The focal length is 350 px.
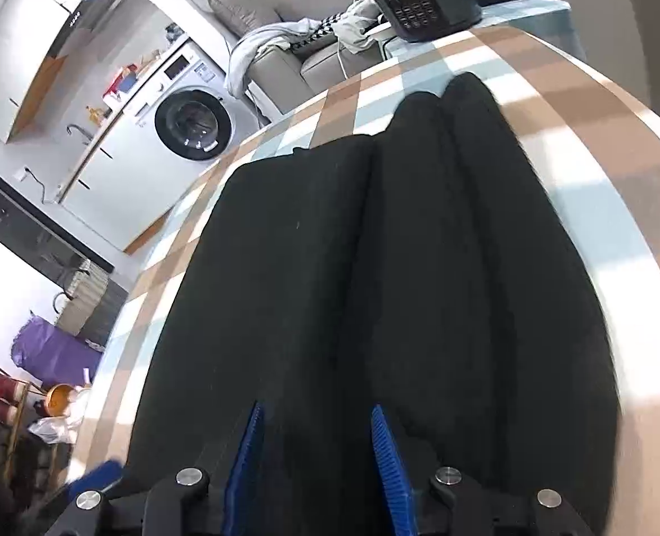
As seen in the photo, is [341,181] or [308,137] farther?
[308,137]

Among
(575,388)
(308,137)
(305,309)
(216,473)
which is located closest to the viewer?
(216,473)

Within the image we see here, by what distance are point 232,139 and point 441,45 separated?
1.632m

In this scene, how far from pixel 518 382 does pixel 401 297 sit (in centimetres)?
6.2

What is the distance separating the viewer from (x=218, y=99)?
5.305 feet

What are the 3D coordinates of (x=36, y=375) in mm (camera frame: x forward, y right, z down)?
(1042, -1276, 397)

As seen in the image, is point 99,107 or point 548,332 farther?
point 99,107

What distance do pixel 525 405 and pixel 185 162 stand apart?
225.8cm

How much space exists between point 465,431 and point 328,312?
83 millimetres

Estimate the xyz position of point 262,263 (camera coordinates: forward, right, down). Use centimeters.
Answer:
(22.7, -4.5, -0.3)

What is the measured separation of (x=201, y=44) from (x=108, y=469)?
195.8cm

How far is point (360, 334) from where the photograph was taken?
15.0cm

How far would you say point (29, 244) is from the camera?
91.74 inches

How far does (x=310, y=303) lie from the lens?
6.43 inches

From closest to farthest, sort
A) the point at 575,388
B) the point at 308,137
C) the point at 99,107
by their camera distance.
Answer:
the point at 575,388
the point at 308,137
the point at 99,107

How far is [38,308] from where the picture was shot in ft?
4.458

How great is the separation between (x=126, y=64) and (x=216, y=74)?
1.144 meters

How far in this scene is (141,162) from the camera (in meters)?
2.021

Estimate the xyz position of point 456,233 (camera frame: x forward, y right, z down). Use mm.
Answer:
(154, 59, -17)

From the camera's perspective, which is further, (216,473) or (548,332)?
(548,332)

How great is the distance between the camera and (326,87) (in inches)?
56.48

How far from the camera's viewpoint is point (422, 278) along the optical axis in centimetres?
14.9

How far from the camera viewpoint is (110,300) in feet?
4.233
